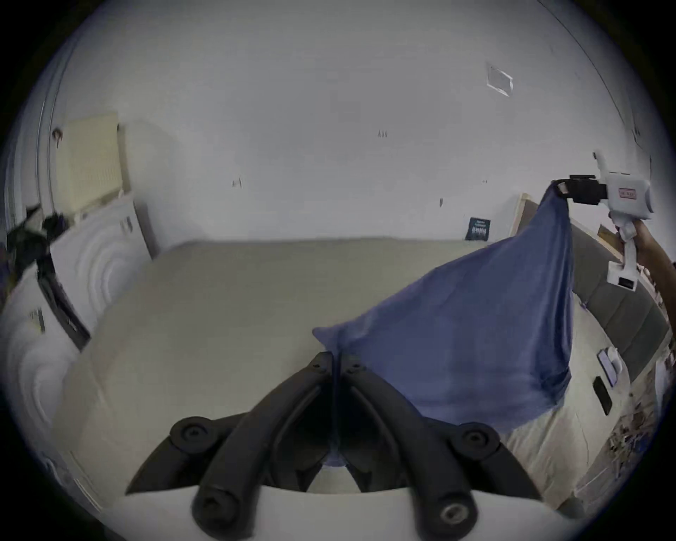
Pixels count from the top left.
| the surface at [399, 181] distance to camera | 0.809 m |
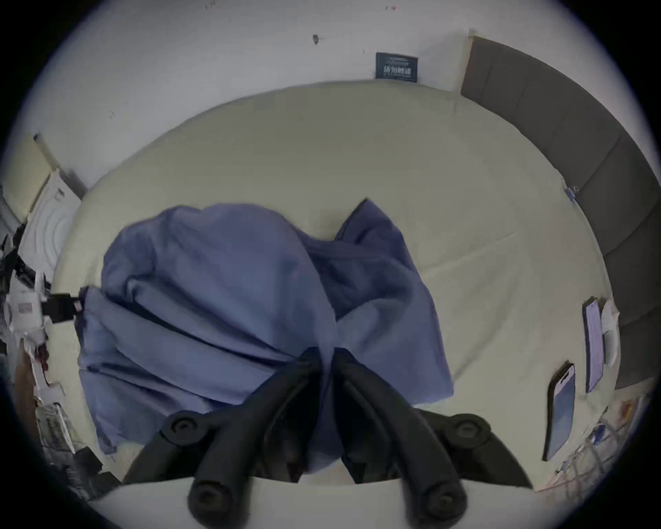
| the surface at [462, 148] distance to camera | 0.257 m |
